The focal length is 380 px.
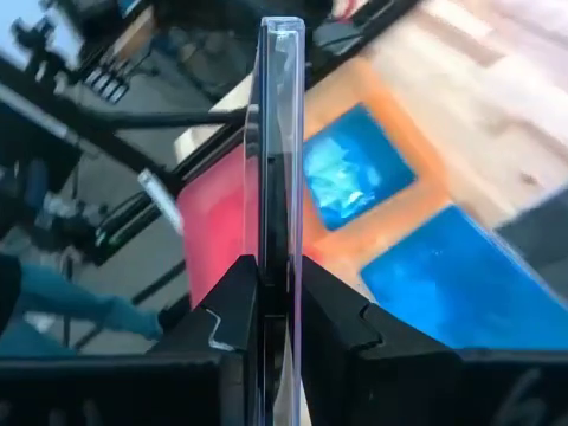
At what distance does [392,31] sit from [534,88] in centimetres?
26.2

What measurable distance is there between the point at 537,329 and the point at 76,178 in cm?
365.9

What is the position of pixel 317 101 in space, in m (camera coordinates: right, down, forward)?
(0.057, -0.194, 0.677)

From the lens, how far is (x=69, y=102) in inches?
22.54

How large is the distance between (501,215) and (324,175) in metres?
0.23

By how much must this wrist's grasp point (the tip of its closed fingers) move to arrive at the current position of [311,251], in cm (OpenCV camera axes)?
(3.9, 3.6, 43.8)

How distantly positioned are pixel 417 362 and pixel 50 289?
5.073 feet

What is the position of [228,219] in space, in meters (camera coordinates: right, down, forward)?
(-0.097, 0.011, 0.668)

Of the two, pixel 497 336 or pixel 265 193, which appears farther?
pixel 497 336

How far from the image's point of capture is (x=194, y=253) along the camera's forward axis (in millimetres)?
604

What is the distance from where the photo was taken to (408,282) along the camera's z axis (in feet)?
1.48

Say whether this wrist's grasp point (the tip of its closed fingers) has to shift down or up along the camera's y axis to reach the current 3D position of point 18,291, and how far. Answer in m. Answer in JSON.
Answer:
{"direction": "down", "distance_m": 0.239}

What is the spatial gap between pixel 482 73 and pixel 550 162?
0.16m

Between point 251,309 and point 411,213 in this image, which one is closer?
point 251,309

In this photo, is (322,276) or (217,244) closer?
(322,276)

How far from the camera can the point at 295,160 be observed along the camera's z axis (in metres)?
0.09

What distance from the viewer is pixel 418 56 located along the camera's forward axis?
60.6 centimetres

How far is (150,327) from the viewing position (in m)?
1.81

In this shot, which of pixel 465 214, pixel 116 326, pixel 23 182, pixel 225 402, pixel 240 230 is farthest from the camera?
pixel 23 182

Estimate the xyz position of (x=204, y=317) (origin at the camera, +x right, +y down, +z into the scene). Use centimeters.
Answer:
(-1.4, 1.9, 6.7)

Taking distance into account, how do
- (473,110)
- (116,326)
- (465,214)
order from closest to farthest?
(465,214)
(473,110)
(116,326)

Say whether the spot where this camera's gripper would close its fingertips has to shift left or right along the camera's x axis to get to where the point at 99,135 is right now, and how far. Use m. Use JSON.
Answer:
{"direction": "left", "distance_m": 0.312}

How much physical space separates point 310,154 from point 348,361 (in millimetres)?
575

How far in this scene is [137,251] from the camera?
2282 millimetres

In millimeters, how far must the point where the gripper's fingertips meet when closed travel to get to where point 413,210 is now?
417

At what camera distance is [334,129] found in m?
0.62

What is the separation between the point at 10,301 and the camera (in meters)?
1.14
